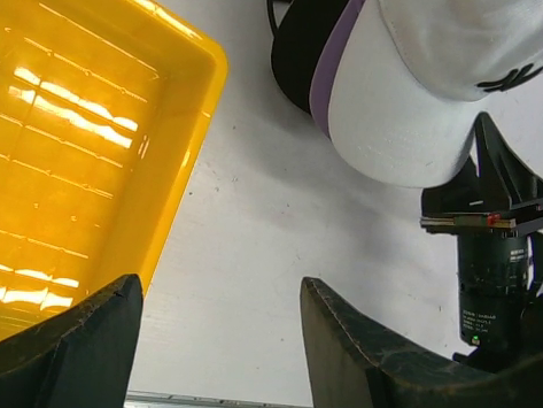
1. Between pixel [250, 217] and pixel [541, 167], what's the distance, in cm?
54.7 cm
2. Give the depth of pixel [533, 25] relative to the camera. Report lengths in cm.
26.3 cm
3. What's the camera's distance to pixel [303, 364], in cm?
48.5 cm
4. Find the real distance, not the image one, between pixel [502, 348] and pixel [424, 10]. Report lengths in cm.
29.3 cm
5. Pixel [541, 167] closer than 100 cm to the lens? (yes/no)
Yes
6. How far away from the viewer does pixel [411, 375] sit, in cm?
6.8 cm
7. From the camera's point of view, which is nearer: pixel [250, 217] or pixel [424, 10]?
Pixel [424, 10]
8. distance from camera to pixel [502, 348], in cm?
40.0 cm
